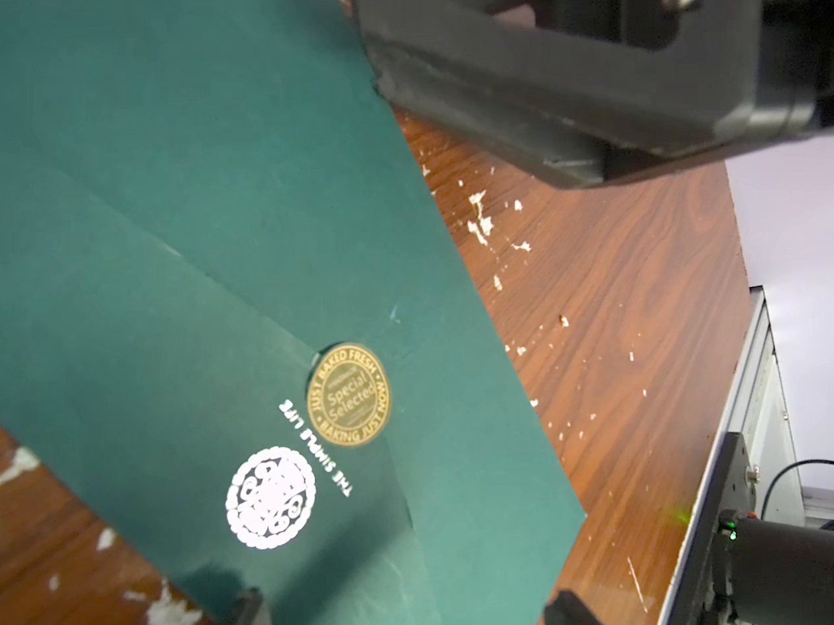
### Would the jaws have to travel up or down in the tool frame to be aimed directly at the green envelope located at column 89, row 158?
up

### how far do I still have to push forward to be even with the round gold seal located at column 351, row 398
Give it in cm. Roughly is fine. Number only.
4

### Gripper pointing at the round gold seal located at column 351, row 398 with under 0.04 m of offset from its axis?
yes

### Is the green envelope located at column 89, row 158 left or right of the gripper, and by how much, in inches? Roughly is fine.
2 to the left

